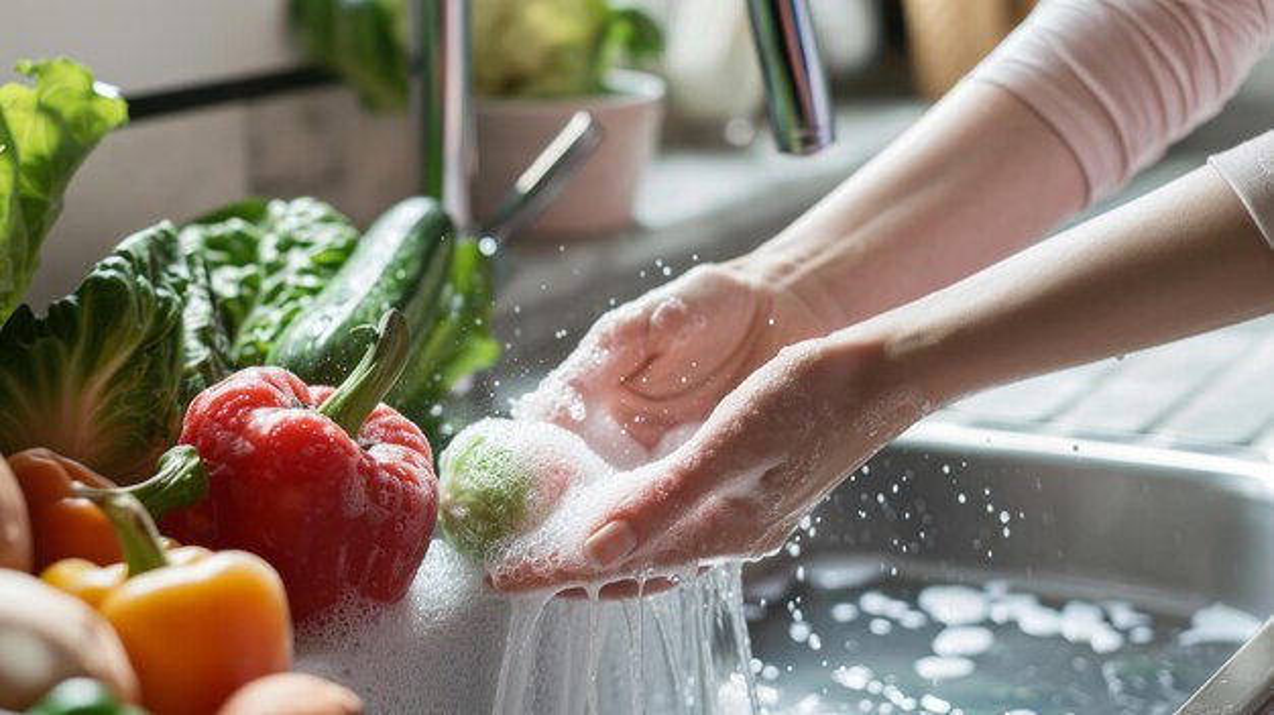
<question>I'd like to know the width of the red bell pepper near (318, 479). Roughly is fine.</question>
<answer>10 centimetres</answer>
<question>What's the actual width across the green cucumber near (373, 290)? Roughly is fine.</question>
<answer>5 centimetres</answer>
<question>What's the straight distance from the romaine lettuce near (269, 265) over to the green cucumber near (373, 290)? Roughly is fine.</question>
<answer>8 centimetres</answer>
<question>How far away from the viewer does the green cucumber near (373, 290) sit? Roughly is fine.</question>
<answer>133 centimetres</answer>
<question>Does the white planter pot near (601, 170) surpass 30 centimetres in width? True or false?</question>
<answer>false</answer>
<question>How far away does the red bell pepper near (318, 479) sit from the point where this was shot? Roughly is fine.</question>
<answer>106 centimetres</answer>
